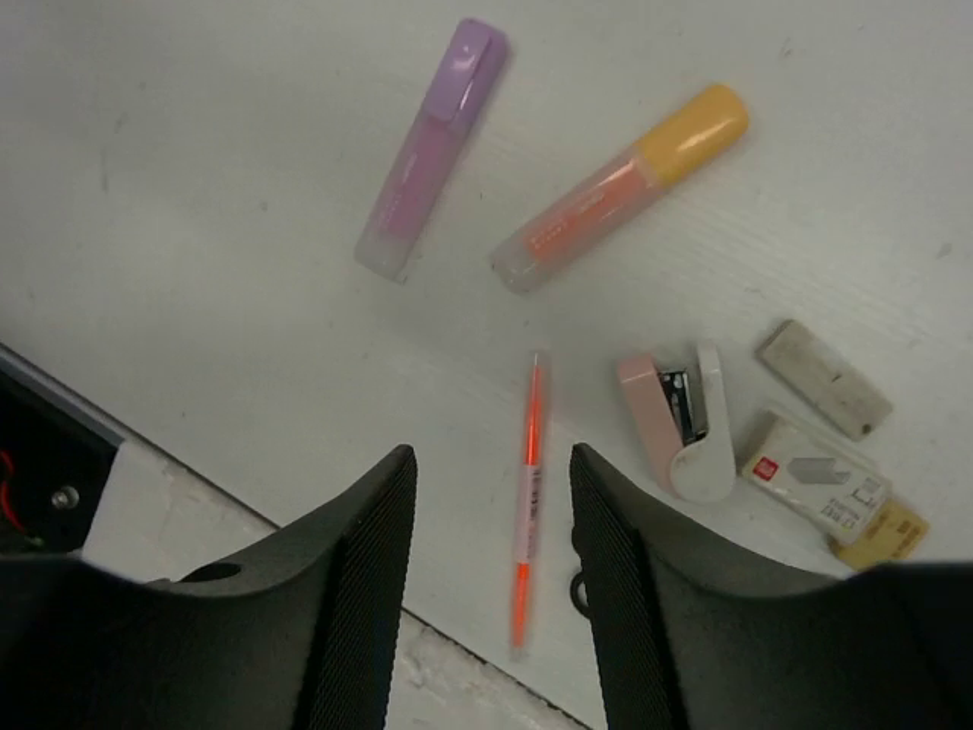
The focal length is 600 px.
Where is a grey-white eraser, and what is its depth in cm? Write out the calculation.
Position in the image: (801, 361)
Opposite edges: (774, 335), (878, 426)
Size in the image = √((878 − 774)² + (426 − 335)²) = 138 px
Physical size ≈ 5.5 cm
Distance from the camera = focal length × physical size / size in the image = 600 × 5.5 / 138 = 23.9 cm
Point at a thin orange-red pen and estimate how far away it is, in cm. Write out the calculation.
Position in the image: (535, 429)
Opposite edges: (515, 653), (542, 351)
Size in the image = √((542 − 515)² + (653 − 351)²) = 303 px
Physical size ≈ 15.0 cm
Distance from the camera = focal length × physical size / size in the image = 600 × 15.0 / 303 = 29.7 cm
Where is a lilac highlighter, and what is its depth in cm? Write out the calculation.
Position in the image: (472, 64)
Opposite edges: (407, 137), (455, 159)
Size in the image = √((455 − 407)² + (159 − 137)²) = 53 px
Physical size ≈ 2.4 cm
Distance from the camera = focal length × physical size / size in the image = 600 × 2.4 / 53 = 27.2 cm
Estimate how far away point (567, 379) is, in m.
0.274
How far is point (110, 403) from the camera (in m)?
0.332
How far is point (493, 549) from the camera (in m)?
0.292
